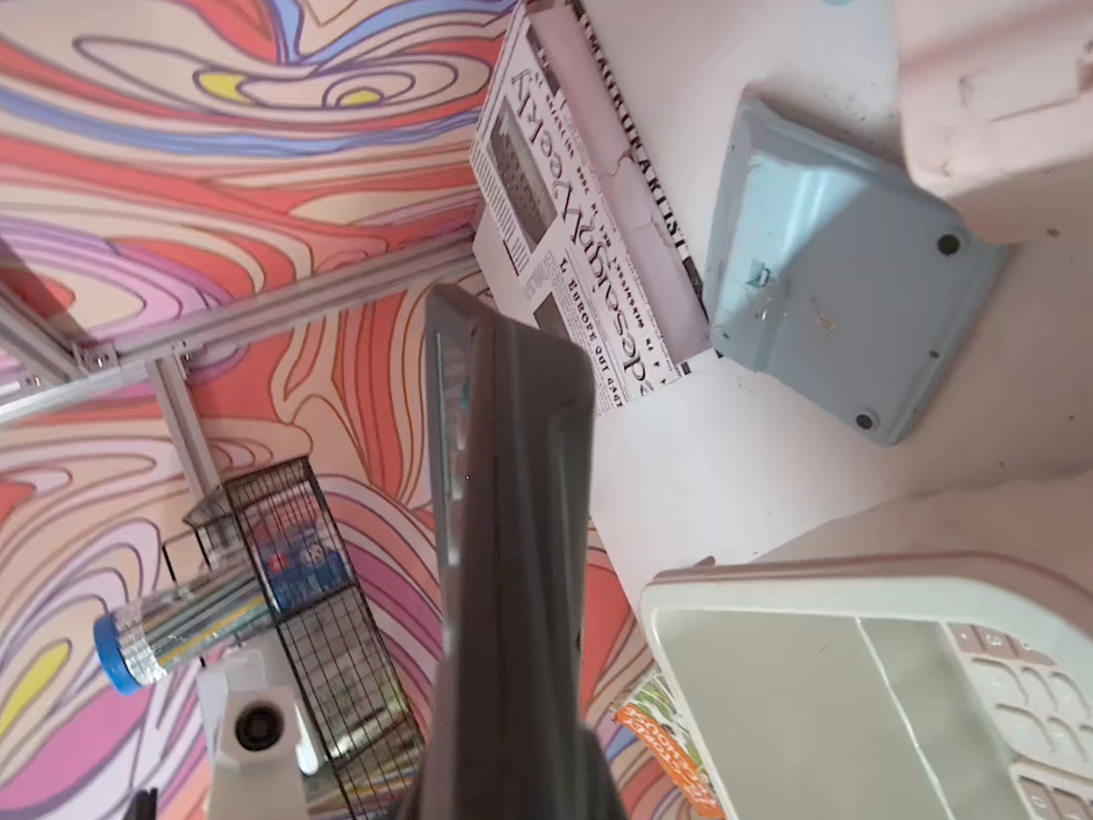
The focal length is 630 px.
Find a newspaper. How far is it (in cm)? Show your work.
Location: (532, 169)
Edges: (493, 76), (633, 400)
Size in the image = sqrt((633 - 493)^2 + (400 - 76)^2) = 353 px
Real size ≈ 25.1 cm
Distance = focal length * real size / size in the image = 630 * 25.1 / 353 = 44.8 cm
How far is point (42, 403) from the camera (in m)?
0.65
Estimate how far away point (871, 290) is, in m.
0.29
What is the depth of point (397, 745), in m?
0.56
